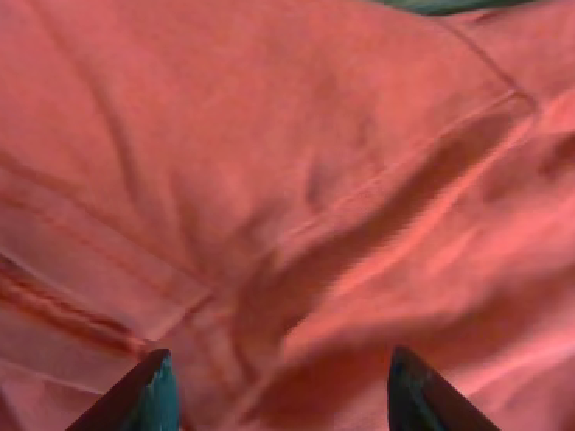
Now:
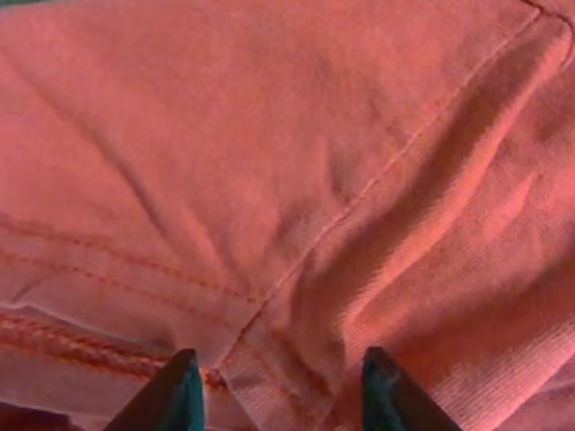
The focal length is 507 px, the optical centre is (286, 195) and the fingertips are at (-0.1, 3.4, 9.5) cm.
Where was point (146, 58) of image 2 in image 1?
[166, 20]
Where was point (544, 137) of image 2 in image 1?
[491, 199]
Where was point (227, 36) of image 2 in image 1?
[250, 25]
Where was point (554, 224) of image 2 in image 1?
[480, 276]
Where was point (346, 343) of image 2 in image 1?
[285, 342]
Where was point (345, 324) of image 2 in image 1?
[290, 324]
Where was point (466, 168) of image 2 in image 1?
[428, 209]
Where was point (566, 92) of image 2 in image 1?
[515, 166]
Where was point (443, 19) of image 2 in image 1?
[439, 72]
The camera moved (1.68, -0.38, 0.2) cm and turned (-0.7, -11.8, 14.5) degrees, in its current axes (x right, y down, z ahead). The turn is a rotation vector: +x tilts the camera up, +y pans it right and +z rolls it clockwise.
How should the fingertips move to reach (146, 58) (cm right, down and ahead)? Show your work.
Match in image 1: (166, 20)
Lens distortion: small
With the camera's turn undone = (166, 20) rotated by (0.7, 11.8, -14.5) degrees = (232, 41)
Parallax in x = 232 - 146 = 86 px
Pixels from centre = 232 - 286 = -54 px
Depth = (focal length * move right - pixels from centre * move ahead) / parallax = (507 * 1.68 - (-54) * 0.2) / 86 = (851.76 - (-10.8)) / 86 = 862.56 / 86 = 10.0 cm
Right of the camera = (x - centre x) * depth / focal length = (146 - 286) * 10.0 / 507 = -2.8 cm
Down from the camera = (y - centre y) * depth / focal length = (58 - 195) * 10.0 / 507 = -2.7 cm
Offset = (right, down, depth) - fingertips = (-2.8, -2.7, 10.0) - (-0.1, 3.4, 9.5) = (-2.7, -6.1, 0.5) cm
Between the fingers? no
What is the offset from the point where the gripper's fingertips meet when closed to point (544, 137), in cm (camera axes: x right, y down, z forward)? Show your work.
Match in image 1: (491, 199)
Lens distortion: small
With the camera's turn undone = (491, 199) rotated by (0.7, 11.8, -14.5) degrees = (617, 121)
Parallax in x = 617 - 544 = 73 px
Pixels from centre = 617 - 286 = 331 px
Depth = (focal length * move right - pixels from centre * move ahead) / parallax = (507 * 1.68 - 331 * 0.2) / 73 = (851.76 - 66.2) / 73 = 785.56 / 73 = 10.8 cm
Right of the camera = (x - centre x) * depth / focal length = (544 - 286) * 10.8 / 507 = 5.5 cm
Down from the camera = (y - centre y) * depth / focal length = (137 - 195) * 10.8 / 507 = -1.2 cm
Offset = (right, down, depth) - fingertips = (5.5, -1.2, 10.8) - (-0.1, 3.4, 9.5) = (5.6, -4.6, 1.3) cm
Between the fingers? no
